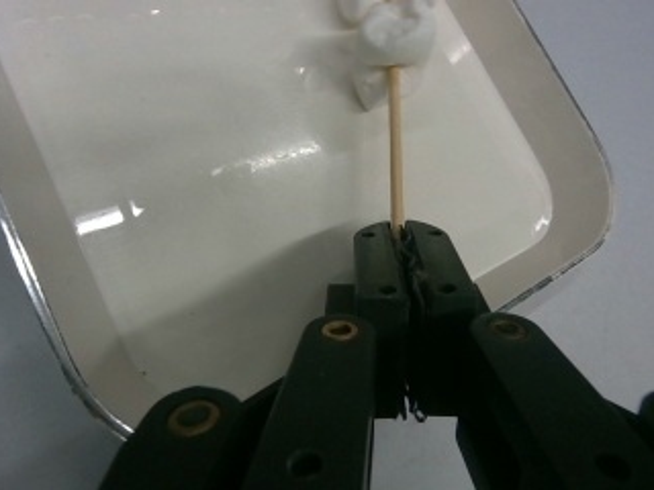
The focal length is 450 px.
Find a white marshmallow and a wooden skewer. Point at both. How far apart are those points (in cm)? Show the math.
White marshmallow: at (399, 25), depth: about 11.1 cm
Wooden skewer: at (395, 154), depth: about 11.2 cm
Difference across the image: about 3.2 cm
Depth difference = 11.2 - 11.1 = 0.1 cm
Total distance = sqrt(difference across the image^2 + depth difference^2) = sqrt(3.2^2 + 0.1^2) = 3.2 cm
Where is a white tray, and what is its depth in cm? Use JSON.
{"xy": [178, 143], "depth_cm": 10.6}
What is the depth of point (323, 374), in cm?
6.1
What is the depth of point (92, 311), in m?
0.085
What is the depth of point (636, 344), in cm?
14.5
